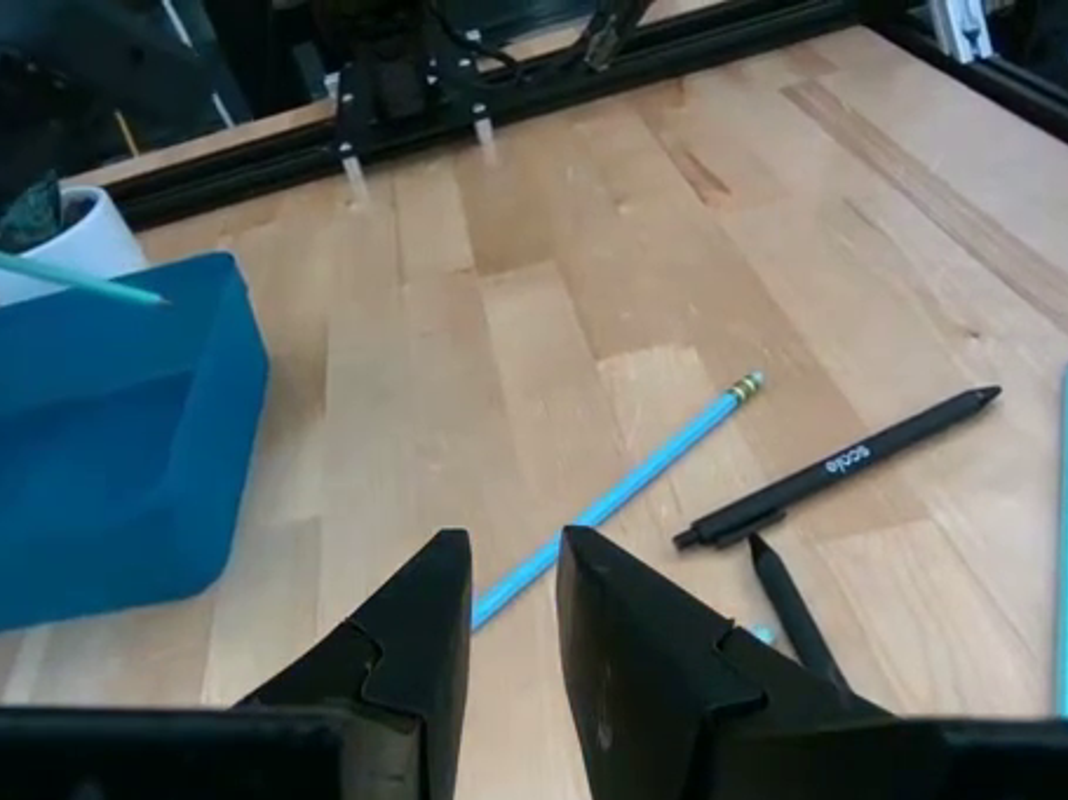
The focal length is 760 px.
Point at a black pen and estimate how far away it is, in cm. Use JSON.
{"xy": [756, 512], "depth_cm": 28.5}
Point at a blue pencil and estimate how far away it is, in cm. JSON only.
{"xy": [700, 425], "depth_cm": 32.6}
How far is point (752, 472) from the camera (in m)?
0.307
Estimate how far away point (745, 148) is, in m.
0.487
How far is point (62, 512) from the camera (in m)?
0.395
